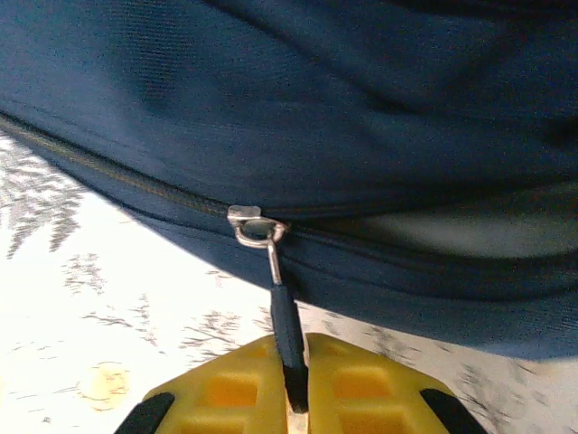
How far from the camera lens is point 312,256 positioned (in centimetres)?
10.9

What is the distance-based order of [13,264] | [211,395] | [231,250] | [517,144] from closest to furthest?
1. [211,395]
2. [517,144]
3. [231,250]
4. [13,264]

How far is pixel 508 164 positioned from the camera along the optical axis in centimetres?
9.5

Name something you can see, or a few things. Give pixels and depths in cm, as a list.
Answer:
- silver slider (256,221): 10.3 cm

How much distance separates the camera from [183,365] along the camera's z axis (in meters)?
0.12

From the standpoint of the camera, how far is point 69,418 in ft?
0.40

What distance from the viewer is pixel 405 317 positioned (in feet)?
0.36

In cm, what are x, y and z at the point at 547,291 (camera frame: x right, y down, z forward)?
(7.4, 2.2, 10.1)

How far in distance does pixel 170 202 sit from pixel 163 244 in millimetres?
32

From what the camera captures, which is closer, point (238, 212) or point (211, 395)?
point (211, 395)

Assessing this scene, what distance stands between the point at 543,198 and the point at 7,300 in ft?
0.63

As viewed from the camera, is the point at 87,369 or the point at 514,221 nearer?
the point at 514,221

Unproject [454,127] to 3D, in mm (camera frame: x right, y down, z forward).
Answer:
(43, -24, 93)

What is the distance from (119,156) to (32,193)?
7.1cm

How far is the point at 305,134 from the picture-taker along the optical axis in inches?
3.73

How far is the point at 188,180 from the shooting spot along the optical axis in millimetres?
110

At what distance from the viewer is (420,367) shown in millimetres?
118
